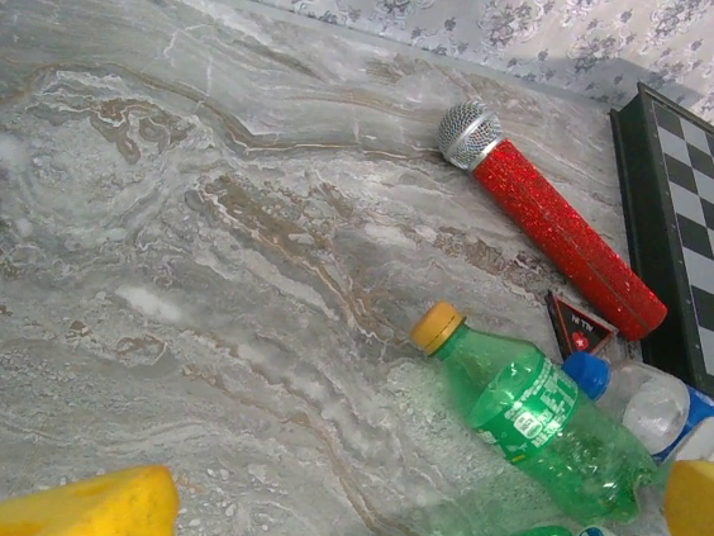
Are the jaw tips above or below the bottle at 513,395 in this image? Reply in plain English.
The jaw tips appear below the bottle at 513,395 in the image.
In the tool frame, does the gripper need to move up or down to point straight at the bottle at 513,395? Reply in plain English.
Move down.
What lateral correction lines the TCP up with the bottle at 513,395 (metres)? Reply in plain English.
Roughly 0.051 m to the right.
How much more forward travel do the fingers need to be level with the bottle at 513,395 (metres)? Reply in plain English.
It's 0.147 m.
